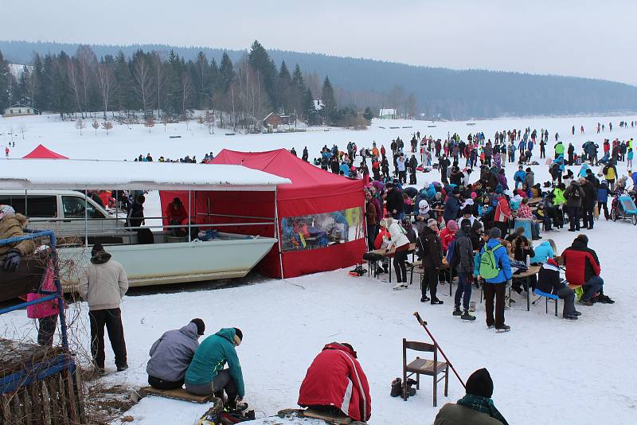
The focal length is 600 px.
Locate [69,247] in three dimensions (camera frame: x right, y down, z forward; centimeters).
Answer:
(-427, 61, 1025)

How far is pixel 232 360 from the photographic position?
5980 mm

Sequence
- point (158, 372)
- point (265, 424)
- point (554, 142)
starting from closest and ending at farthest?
point (265, 424) < point (158, 372) < point (554, 142)

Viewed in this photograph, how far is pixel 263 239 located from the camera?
12203 mm

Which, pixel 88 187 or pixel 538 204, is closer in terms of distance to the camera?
pixel 88 187

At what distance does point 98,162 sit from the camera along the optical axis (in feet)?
40.7

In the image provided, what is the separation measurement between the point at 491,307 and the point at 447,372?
2.58 m

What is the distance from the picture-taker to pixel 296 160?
45.5 ft

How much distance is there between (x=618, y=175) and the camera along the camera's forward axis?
29016mm

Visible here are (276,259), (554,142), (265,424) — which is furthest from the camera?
(554,142)

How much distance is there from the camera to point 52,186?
991 cm

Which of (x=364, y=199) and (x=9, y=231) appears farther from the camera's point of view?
(x=364, y=199)

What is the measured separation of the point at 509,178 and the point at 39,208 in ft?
73.3

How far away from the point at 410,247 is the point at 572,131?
47197 millimetres

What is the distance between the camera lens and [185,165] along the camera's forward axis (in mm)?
13336

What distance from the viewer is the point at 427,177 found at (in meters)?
30.5

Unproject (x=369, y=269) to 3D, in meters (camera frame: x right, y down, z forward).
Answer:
(1.10, 1.24, 12.98)

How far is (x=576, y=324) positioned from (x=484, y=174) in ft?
38.3

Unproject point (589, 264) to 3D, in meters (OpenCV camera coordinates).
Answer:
(4.61, 0.89, 10.16)

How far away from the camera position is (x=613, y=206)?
60.5 feet

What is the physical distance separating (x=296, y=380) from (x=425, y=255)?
13.4 ft

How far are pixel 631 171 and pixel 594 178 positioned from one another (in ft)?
42.4

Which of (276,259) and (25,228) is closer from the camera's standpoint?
(25,228)
